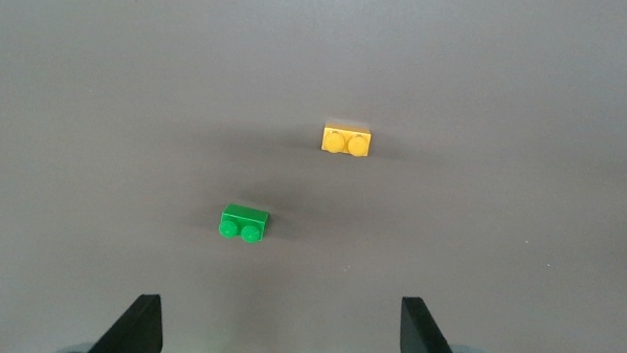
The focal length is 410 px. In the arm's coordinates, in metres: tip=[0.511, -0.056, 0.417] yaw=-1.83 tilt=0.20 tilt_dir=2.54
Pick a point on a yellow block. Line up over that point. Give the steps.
Yellow block: pixel (339, 139)
Spot straight below the gripper: (321, 113)
Offset right in the image: about 0.025 m
Offset up in the image: about -0.029 m
Image right, in the arm's axes = (cos(yaw), sin(yaw)) = (cos(-1.83), sin(-1.83)) = (-0.256, -0.967)
Image up, in the arm's axes = (-sin(yaw), cos(yaw)) = (0.967, -0.256)
Move = offset right * image right + offset up * image up = 0.025 * (-0.256, -0.967) + (-0.029) * (0.967, -0.256) = (-0.034, -0.017) m
Goal = tip + move = (0.511, -0.056) + (-0.034, -0.017) = (0.477, -0.073) m
Distance to move = sqrt((-0.034)^2 + (-0.017)^2) = 0.038 m
Lined up to begin with (within 0.02 m)? 0.038 >= 0.02, so no
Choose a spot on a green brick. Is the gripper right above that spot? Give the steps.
Green brick: pixel (246, 221)
Spot straight below the gripper: (321, 113)
Offset right in the image: about -0.109 m
Offset up in the image: about -0.150 m
Image right, in the arm's axes = (cos(yaw), sin(yaw)) = (cos(-1.83), sin(-1.83)) = (-0.256, -0.967)
Image up, in the arm's axes = (-sin(yaw), cos(yaw)) = (0.967, -0.256)
Move = offset right * image right + offset up * image up = -0.109 * (-0.256, -0.967) + (-0.150) * (0.967, -0.256) = (-0.117, 0.144) m
Goal = tip + move = (0.511, -0.056) + (-0.117, 0.144) = (0.394, 0.088) m
Distance to move = sqrt((-0.117)^2 + 0.144^2) = 0.186 m
Lined up (within 0.02 m)? 0.186 >= 0.02, so no
